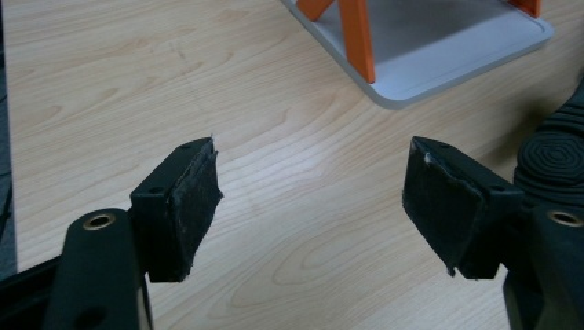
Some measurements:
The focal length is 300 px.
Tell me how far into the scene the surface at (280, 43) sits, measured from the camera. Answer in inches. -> 12.8 in.
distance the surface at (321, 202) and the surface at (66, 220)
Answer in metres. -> 0.184 m.
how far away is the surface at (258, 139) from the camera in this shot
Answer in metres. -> 0.255 m.
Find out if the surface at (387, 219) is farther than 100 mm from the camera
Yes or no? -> Yes.
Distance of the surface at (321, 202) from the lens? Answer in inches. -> 8.9 in.
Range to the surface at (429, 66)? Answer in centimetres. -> 29.9 cm.
